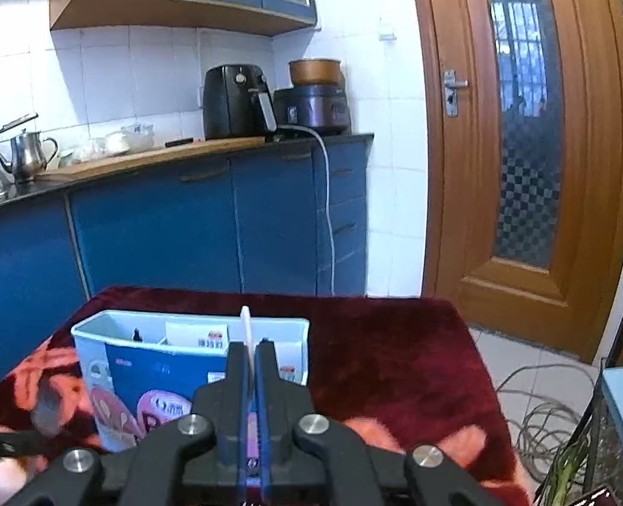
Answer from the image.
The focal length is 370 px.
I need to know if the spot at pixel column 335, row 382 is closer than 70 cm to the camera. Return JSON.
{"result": true}
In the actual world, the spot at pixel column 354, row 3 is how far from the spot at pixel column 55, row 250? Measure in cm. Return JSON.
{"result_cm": 150.7}
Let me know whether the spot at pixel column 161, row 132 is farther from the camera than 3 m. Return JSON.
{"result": false}
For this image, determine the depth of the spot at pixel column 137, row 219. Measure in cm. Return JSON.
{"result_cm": 80.1}
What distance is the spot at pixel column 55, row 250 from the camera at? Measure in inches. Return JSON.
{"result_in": 25.5}
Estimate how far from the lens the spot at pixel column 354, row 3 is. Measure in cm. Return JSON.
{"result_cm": 135.6}
